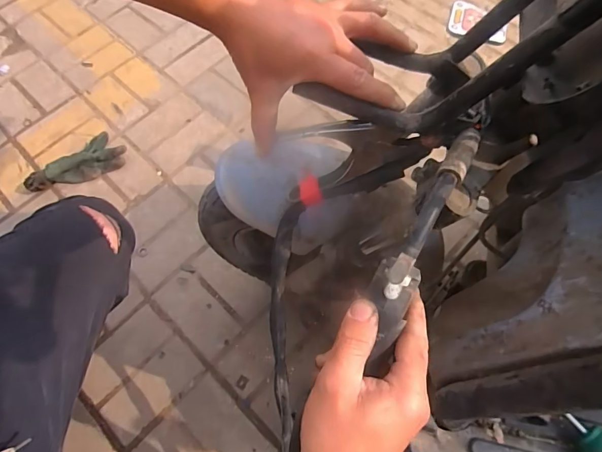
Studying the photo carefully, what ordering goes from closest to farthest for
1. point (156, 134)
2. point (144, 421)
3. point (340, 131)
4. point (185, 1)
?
point (185, 1)
point (340, 131)
point (144, 421)
point (156, 134)

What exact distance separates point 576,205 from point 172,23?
3.798 feet

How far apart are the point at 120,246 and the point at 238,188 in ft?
0.555

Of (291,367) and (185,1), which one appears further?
(291,367)

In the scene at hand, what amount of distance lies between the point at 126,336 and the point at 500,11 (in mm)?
801

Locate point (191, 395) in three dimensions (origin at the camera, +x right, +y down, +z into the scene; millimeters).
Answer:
(-205, 316, 746)

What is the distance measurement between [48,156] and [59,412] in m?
0.761

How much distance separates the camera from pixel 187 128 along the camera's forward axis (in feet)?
3.307

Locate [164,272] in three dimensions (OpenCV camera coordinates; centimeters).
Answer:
(-29.1, 10.0, 84.9)

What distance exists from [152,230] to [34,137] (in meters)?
0.426

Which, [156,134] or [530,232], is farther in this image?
[156,134]

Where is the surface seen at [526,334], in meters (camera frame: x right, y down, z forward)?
(0.178, 0.086, 0.316)

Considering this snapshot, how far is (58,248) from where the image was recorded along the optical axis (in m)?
0.462

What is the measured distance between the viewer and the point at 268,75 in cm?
31.0

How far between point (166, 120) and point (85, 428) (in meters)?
0.706

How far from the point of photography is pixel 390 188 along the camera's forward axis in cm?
46.9

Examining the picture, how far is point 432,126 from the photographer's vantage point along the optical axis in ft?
0.980

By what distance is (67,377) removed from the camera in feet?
1.488

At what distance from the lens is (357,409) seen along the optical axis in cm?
23.5

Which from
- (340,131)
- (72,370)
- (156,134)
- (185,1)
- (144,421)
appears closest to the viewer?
(185,1)

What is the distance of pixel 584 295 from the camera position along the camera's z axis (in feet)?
0.922

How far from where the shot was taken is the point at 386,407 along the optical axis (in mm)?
233
